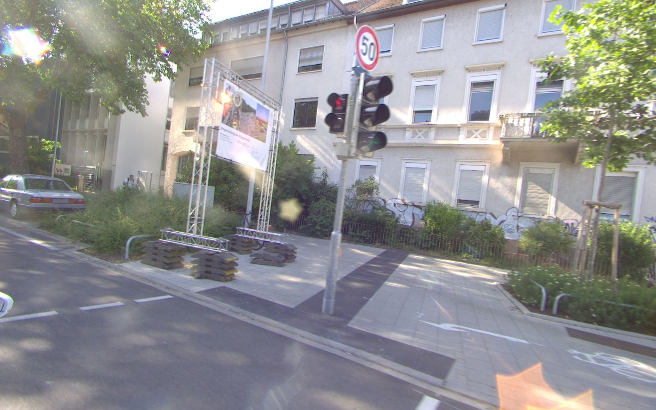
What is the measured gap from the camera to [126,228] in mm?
7425

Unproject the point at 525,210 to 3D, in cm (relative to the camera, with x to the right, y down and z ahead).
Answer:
(816, -16, 1402)

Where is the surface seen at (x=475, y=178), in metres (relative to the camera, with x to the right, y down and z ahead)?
(6.50, -1.55, 15.05)

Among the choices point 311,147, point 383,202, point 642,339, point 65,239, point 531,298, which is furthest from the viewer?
point 311,147

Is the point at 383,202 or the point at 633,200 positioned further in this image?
the point at 383,202

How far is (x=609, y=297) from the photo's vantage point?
627 centimetres

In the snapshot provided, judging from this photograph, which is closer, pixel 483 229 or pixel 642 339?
pixel 642 339

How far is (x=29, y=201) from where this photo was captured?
10.6 meters

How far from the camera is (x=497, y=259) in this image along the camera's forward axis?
12869 millimetres

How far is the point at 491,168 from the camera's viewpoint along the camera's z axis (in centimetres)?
1473

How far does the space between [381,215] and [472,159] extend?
492 cm

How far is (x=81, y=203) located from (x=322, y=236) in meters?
8.77

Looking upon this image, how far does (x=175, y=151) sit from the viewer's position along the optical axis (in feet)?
85.6

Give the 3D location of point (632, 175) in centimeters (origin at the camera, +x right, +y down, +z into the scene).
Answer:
(1121, -138, 1246)

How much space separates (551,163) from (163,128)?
33.3 meters

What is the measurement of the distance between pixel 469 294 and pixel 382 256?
4356 millimetres

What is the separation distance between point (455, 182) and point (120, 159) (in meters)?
29.3

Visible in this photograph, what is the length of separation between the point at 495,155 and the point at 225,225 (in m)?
11.6

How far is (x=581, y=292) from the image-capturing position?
6.35m

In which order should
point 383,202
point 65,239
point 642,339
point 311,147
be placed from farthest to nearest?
point 311,147, point 383,202, point 65,239, point 642,339

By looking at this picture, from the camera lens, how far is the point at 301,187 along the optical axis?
14748mm

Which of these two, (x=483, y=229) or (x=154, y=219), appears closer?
(x=154, y=219)

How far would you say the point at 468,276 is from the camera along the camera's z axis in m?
9.55
